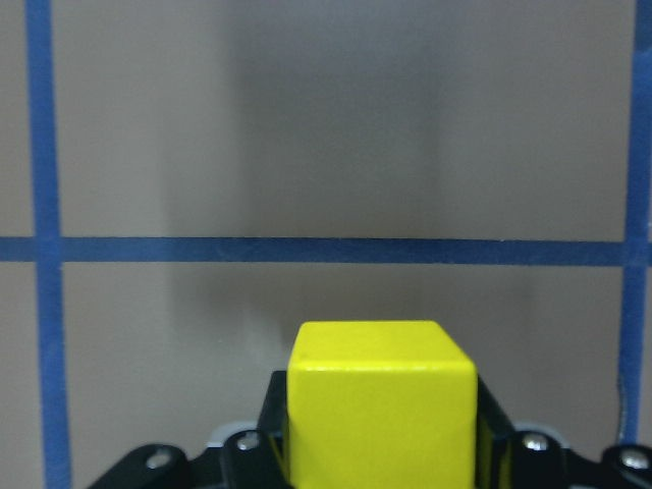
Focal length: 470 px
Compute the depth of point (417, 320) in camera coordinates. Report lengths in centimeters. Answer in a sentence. The camera is 21.0 centimetres from point (417, 320).
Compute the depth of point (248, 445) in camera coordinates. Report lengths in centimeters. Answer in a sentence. The camera is 11.1 centimetres from point (248, 445).
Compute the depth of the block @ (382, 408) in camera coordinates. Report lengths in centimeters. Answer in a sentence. The camera is 13.0 centimetres from the block @ (382, 408).
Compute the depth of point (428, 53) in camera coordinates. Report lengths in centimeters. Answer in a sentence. The camera is 20.6 centimetres from point (428, 53).
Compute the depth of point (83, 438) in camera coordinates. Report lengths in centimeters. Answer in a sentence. The camera is 21.0 centimetres from point (83, 438).
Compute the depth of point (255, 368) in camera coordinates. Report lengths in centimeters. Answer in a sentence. The camera is 21.2 centimetres from point (255, 368).
